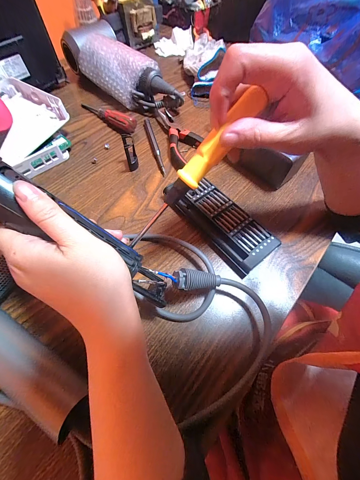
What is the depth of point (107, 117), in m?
0.362
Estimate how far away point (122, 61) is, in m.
0.363
